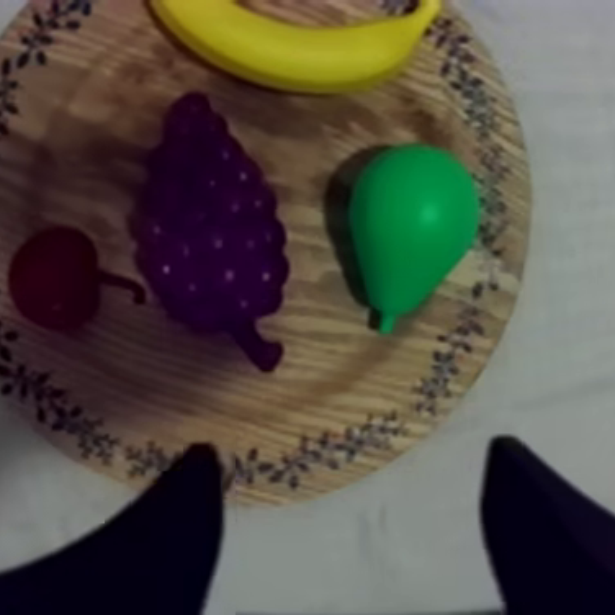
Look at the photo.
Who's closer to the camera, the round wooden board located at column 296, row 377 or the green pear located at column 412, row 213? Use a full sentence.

Depth-wise, of the round wooden board located at column 296, row 377 and the green pear located at column 412, row 213, the nearer is the green pear.

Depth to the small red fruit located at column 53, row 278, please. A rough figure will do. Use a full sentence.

The camera is separated from the small red fruit located at column 53, row 278 by 27 cm.

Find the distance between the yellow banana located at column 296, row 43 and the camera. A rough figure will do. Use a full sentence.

The estimated depth of the yellow banana located at column 296, row 43 from the camera is 29 cm.

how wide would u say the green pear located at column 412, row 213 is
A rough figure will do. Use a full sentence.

Measured across, the green pear located at column 412, row 213 comes to 6 cm.

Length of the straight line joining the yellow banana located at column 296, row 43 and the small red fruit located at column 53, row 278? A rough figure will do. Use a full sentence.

The yellow banana located at column 296, row 43 and the small red fruit located at column 53, row 278 are 16 cm apart.

